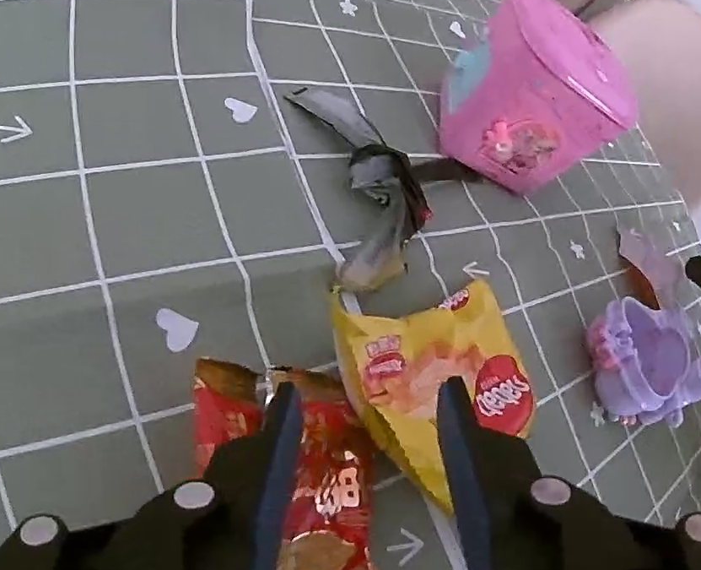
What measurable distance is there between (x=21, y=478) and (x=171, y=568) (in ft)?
0.372

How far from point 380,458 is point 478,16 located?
39.2 centimetres

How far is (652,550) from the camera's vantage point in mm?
66

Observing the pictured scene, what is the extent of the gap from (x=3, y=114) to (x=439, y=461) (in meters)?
0.227

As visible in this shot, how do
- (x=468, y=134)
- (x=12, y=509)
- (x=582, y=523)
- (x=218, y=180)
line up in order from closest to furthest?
1. (x=582, y=523)
2. (x=12, y=509)
3. (x=218, y=180)
4. (x=468, y=134)

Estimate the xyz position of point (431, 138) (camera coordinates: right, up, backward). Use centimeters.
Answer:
(4.8, 8.7, -30.0)

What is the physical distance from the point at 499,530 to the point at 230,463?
0.163ft

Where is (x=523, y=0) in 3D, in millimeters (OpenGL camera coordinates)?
(92, 152, -237)

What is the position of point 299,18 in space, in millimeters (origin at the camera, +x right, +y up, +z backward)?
(-33, 165, -291)

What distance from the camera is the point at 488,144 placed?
275mm

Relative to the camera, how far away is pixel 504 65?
0.237 m

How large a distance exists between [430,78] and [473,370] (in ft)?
0.696

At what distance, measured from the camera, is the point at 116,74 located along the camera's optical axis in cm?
21.3

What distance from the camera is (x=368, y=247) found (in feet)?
0.764

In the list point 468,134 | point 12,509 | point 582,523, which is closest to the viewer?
point 582,523

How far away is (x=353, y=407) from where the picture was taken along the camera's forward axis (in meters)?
0.180

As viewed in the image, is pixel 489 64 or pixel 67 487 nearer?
pixel 67 487

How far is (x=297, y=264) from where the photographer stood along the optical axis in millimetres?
220

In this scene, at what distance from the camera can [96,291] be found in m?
0.174

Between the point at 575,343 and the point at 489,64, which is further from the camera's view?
the point at 575,343

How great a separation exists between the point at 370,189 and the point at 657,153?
0.854m

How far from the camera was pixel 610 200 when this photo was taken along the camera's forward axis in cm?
38.5
